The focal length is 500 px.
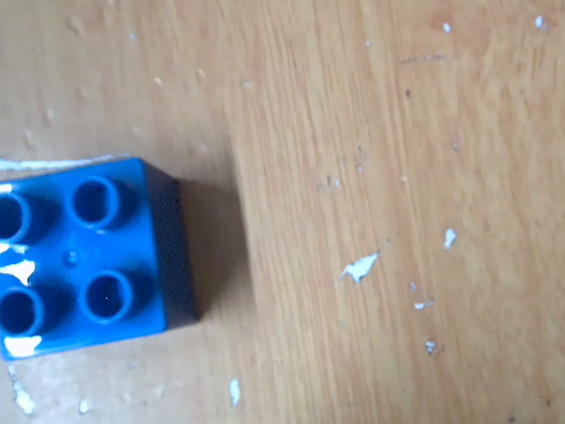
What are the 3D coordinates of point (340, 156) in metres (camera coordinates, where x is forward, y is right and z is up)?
(0.113, 0.014, 0.011)

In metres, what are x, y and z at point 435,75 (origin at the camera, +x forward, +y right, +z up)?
(0.113, 0.035, 0.028)

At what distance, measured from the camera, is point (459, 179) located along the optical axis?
0.109 metres

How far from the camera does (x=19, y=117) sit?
0.124 metres

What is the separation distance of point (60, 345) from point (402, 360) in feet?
0.222

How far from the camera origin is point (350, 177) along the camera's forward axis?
112 mm

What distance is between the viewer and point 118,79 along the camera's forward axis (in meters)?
0.122

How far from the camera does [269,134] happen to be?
4.56 inches

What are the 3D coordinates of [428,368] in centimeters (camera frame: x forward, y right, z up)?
(10.5, 3.3, -3.2)

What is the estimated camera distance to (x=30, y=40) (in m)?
0.126

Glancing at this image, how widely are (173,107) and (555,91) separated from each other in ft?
0.281

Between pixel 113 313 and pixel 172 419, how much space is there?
0.099ft

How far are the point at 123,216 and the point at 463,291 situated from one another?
70mm

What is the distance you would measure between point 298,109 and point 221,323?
4.8 cm

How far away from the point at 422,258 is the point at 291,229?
30 millimetres

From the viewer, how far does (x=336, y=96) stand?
0.377 feet

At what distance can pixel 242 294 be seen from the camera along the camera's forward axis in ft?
0.368

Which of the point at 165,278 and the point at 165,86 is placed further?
the point at 165,86

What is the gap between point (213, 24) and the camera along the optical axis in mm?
121
